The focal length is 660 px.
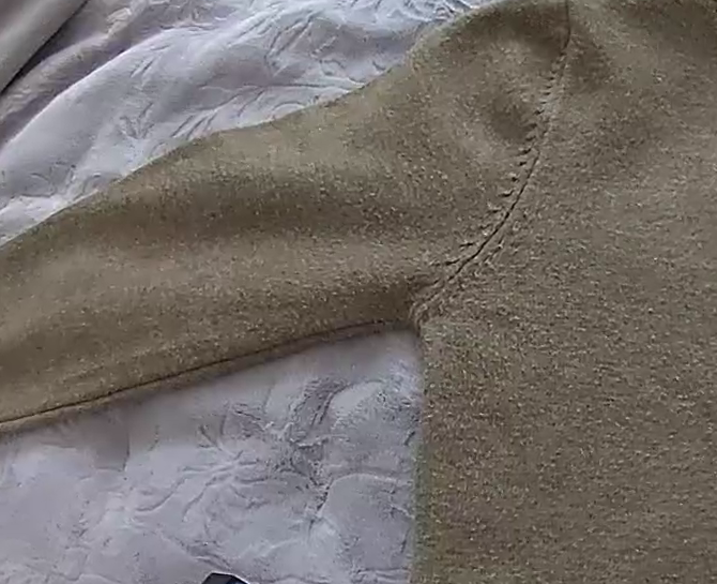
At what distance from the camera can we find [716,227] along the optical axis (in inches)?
10.01

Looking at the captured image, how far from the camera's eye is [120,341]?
12.59 inches

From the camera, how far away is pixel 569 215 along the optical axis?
10.74 inches

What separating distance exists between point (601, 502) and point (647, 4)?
240 millimetres

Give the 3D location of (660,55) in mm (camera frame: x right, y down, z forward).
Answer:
(139, -121, 285)

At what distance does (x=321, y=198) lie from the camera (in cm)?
30.5

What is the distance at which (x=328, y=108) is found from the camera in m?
0.330

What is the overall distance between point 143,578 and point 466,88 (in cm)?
27.2

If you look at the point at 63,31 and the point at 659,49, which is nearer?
the point at 659,49

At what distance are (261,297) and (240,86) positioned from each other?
0.130 metres

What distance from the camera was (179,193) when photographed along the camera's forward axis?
1.092ft

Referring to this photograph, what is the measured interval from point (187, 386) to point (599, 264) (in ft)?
0.639

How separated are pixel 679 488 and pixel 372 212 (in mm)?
174

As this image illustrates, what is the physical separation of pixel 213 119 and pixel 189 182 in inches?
1.69

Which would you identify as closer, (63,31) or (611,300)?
(611,300)

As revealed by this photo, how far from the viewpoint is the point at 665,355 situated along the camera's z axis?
0.789 ft

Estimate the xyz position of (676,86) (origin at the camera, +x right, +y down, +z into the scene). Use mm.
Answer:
(146, -104, 281)

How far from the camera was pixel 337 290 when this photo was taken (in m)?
0.291

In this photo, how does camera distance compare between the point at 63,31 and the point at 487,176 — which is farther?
the point at 63,31

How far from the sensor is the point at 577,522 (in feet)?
0.748

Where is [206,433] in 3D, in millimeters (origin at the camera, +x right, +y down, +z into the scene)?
(-72, 62, 295)
